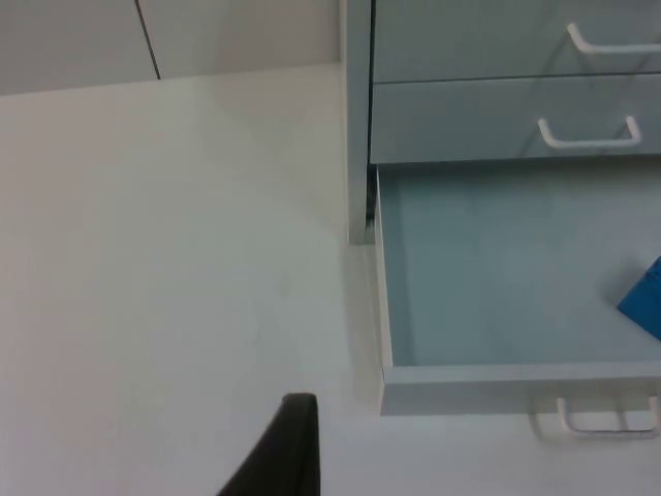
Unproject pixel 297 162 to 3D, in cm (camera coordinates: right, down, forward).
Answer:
(-3.6, -9.6, 63.0)

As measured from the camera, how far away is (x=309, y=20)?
670mm

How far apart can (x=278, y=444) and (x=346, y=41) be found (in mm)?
347

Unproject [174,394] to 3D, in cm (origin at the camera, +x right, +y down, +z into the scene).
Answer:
(-12.1, 10.2, 48.1)

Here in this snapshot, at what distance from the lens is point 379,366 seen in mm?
493

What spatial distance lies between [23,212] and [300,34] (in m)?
0.332

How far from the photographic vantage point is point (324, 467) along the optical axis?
0.445 metres

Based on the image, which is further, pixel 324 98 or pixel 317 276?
pixel 324 98

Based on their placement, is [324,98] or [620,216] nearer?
[620,216]

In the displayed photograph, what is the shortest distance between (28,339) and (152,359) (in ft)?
0.339

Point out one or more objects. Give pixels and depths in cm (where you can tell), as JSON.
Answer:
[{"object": "open drawer", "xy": [516, 374], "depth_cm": 41.3}, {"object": "blue block", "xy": [647, 299]}]

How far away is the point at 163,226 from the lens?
582 mm

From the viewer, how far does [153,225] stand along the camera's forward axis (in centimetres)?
58.3

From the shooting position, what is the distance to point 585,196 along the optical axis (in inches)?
22.19

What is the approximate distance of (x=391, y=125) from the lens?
0.459 metres

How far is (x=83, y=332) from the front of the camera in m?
0.514

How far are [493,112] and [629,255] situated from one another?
197mm

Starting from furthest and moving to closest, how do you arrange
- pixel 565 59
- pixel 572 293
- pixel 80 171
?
pixel 80 171, pixel 572 293, pixel 565 59
